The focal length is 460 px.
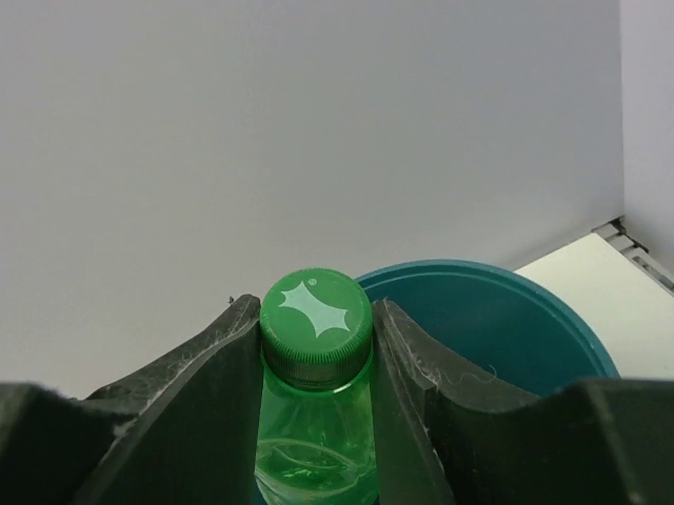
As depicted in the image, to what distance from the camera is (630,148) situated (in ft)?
1.840

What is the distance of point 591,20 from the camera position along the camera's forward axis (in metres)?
0.469

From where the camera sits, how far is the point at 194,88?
1.374ft

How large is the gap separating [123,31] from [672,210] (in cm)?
61.4

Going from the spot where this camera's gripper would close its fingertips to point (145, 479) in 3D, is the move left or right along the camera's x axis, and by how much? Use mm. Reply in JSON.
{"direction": "left", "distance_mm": 17}

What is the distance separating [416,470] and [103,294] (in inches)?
21.14

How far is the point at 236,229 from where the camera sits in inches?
20.38

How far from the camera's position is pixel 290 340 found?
0.366ft

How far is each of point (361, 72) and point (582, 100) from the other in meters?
0.266

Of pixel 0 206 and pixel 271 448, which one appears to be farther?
pixel 0 206

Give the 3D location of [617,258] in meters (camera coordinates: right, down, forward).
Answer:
(0.366, 0.008, 0.600)

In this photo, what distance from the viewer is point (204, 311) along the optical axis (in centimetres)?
57.8

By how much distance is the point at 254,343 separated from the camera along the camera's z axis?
113mm

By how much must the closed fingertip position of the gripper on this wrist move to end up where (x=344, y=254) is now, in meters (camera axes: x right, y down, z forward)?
(0.016, -0.016, 0.425)

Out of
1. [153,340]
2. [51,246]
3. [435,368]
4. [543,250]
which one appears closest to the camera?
[435,368]

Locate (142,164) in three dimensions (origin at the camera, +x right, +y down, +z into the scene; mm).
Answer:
(-194, -88, 449)

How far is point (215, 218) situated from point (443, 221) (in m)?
0.280

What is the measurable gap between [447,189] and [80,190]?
0.402 m

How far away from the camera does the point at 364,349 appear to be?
116mm

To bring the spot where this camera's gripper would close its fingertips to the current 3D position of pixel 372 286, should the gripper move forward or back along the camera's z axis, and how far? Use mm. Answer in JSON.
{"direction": "forward", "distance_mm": 222}

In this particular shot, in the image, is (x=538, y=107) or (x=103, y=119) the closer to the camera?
(x=103, y=119)

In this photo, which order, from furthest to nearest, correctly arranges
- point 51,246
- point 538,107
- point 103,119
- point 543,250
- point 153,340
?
point 543,250
point 153,340
point 538,107
point 51,246
point 103,119

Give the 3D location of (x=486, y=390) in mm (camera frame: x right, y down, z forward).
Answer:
(25, 23, 76)

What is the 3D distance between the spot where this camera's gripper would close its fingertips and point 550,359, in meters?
0.226

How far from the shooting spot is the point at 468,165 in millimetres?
538

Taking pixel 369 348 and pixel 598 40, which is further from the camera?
pixel 598 40

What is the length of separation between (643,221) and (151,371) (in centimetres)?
68.4
